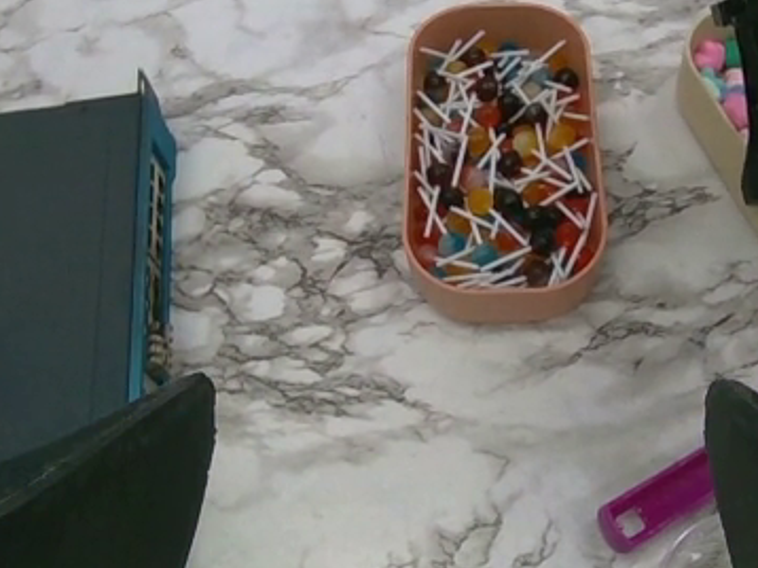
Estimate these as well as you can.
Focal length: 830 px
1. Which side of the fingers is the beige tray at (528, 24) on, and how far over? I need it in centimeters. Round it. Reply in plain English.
I need to move sideways to line up with the beige tray at (528, 24), and the move is 3 cm right.
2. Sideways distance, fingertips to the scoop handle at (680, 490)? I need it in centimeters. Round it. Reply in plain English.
Relative to the jaws, the side-to-side position of the scoop handle at (680, 490) is 9 cm right.
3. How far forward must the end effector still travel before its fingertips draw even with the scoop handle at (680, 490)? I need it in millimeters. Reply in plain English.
Measured along the approach axis, the fingertips are short of the scoop handle at (680, 490) by 89 mm.
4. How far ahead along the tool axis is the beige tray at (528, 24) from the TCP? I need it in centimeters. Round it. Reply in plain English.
The along-axis distance from the fingertips to the beige tray at (528, 24) works out to 35 cm.
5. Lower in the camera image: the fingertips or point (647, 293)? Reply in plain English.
In the camera image, the fingertips appear lower than point (647, 293).
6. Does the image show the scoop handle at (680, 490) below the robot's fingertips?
Yes.
